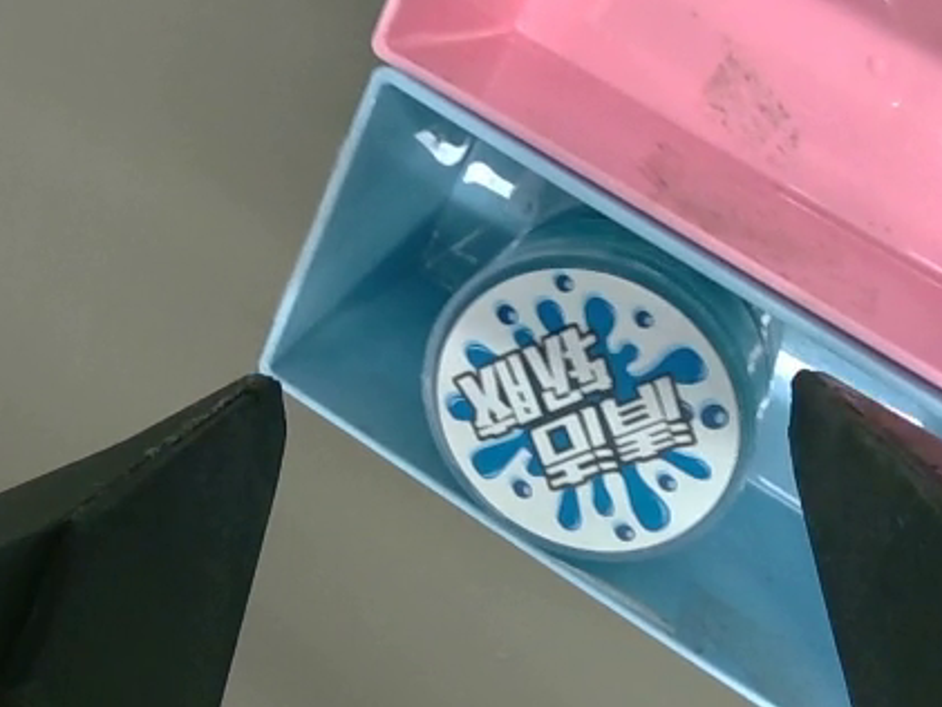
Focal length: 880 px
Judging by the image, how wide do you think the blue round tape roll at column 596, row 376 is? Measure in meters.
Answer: Best guess: 0.062 meters.
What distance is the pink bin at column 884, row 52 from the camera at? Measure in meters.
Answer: Maybe 0.193 meters.
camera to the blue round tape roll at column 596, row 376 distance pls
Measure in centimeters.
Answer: 15.8 centimeters or so.
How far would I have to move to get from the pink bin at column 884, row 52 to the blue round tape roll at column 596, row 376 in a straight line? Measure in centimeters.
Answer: Roughly 10.2 centimeters.
